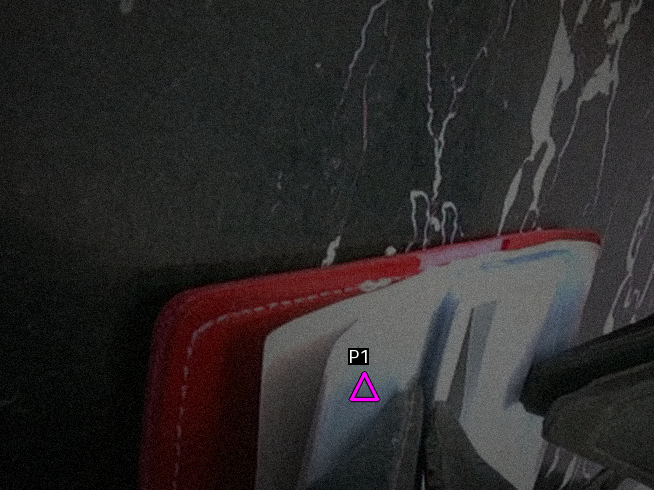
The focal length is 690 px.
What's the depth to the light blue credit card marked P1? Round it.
13 cm

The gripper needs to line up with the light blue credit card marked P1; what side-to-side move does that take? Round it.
Left: 1 cm

